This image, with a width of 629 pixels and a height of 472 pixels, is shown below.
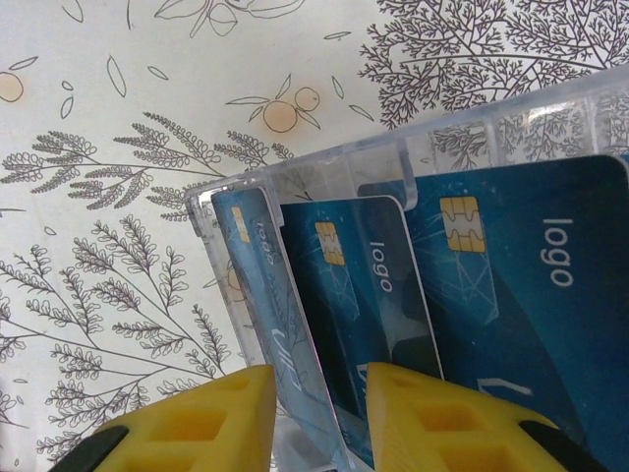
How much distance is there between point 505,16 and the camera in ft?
0.44

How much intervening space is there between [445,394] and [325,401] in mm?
48

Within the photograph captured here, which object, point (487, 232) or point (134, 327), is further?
point (134, 327)

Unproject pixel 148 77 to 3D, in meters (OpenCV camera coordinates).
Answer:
(-0.057, -0.053, 0.128)

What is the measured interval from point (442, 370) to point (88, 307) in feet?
0.41

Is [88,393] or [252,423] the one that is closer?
[252,423]

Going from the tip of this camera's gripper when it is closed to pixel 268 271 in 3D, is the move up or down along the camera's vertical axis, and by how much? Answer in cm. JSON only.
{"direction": "up", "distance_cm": 2.5}

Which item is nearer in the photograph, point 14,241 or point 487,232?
point 487,232

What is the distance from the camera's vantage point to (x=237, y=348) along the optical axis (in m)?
0.15

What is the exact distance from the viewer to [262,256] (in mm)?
111

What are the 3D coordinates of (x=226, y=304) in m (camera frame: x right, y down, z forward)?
(-0.034, 0.026, 0.145)

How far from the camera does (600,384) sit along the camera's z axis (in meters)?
0.06

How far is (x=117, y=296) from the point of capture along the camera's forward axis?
0.14 m

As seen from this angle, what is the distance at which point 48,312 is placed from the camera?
140mm

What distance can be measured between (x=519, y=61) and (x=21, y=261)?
0.632ft

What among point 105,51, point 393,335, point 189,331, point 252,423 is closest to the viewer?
point 252,423

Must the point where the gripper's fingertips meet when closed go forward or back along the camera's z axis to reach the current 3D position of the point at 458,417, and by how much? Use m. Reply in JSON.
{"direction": "back", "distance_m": 0.022}

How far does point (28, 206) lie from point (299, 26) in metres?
0.11

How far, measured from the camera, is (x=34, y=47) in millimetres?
123

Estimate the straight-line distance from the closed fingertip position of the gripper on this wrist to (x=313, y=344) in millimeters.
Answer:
16

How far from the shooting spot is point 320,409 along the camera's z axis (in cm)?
11.3

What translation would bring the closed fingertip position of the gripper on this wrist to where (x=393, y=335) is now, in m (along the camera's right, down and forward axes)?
(0.016, -0.013, -0.006)

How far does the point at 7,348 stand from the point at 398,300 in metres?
0.15

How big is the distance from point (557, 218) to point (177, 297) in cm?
12.6

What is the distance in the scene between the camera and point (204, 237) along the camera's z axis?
0.458 feet

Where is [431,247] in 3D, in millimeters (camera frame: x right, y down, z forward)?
(23, 2, 77)

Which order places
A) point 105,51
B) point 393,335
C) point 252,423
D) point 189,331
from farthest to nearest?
point 189,331, point 105,51, point 393,335, point 252,423
